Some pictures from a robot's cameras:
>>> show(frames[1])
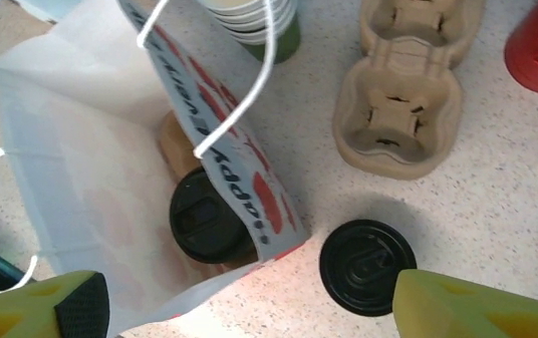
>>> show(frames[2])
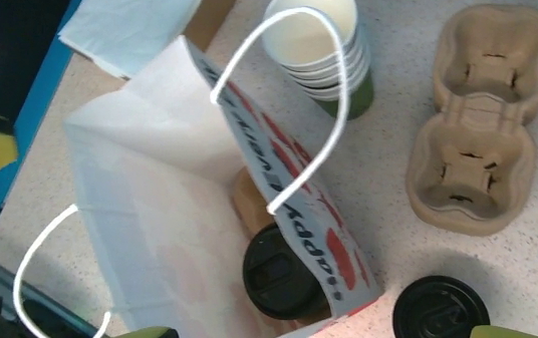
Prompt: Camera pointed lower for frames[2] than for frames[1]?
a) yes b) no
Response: b

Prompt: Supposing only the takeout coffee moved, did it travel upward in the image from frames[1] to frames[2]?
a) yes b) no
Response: b

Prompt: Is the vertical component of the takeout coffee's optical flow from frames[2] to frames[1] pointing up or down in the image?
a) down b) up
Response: b

